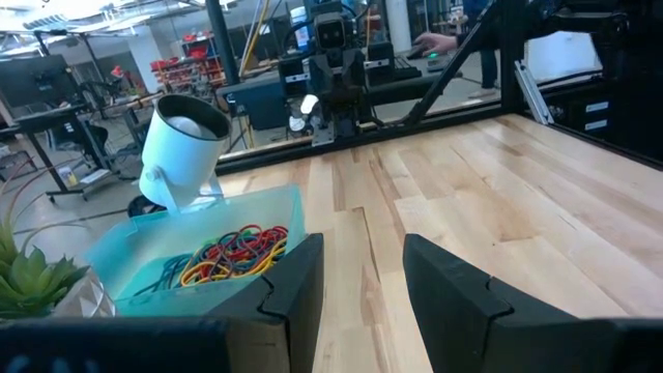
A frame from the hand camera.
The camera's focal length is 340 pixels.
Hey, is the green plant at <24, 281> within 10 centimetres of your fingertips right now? Nope
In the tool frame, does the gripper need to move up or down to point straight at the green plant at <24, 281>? Down
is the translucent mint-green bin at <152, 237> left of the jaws Yep
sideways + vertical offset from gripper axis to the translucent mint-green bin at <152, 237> 0.233 metres to the left, 0.139 metres down
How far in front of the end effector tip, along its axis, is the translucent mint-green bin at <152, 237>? 0.265 metres
